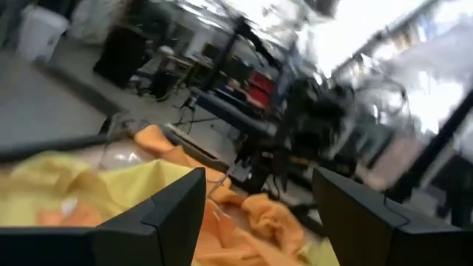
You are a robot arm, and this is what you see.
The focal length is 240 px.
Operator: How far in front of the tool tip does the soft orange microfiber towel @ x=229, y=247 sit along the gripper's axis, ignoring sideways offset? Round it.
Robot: 25 cm.
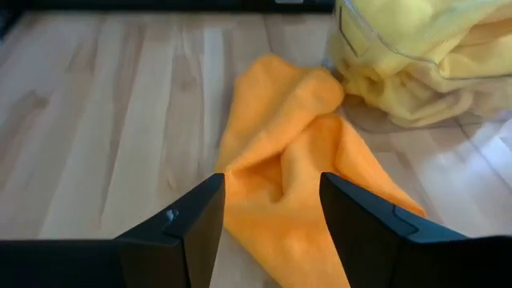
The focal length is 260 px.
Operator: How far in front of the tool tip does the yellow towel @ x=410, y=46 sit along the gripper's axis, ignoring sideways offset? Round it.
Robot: 15 cm.
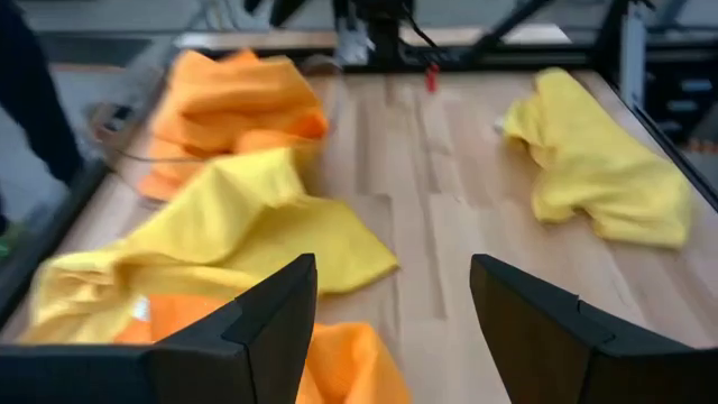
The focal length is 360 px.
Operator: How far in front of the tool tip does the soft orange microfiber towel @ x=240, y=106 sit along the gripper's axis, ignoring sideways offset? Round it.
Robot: 29 cm.
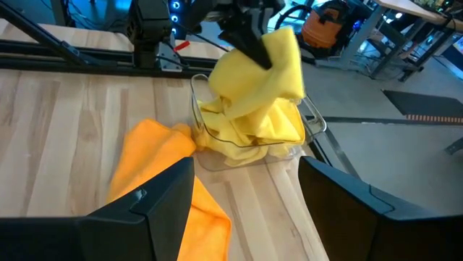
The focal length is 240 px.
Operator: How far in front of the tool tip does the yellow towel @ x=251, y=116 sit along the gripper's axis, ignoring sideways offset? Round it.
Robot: 28 cm.
